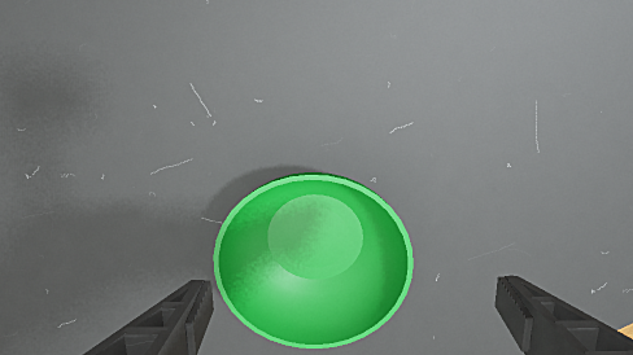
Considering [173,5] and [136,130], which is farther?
[136,130]

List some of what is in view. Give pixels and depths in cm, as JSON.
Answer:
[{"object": "bowl", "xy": [313, 261], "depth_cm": 32.0}]

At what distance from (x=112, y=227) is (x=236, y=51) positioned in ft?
0.486

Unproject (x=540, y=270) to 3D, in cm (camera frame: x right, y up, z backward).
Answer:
(15.7, -6.5, -32.3)

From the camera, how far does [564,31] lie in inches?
10.40

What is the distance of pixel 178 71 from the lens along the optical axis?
0.917ft

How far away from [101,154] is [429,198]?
0.214 meters

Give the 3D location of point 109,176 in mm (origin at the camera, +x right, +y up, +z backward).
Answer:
(-134, 1, -306)

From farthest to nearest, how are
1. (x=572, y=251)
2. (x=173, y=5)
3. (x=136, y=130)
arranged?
(x=572, y=251) > (x=136, y=130) > (x=173, y=5)

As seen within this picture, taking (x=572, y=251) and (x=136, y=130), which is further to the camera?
(x=572, y=251)

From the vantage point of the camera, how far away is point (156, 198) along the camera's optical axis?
12.23 inches

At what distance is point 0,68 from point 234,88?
13.9 centimetres

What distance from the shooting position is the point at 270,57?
27.5cm

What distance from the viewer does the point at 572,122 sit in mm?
284

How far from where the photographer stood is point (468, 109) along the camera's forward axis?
283 mm

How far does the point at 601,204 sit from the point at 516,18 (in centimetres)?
13.9

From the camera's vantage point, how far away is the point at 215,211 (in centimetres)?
31.3

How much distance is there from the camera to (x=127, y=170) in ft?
0.997
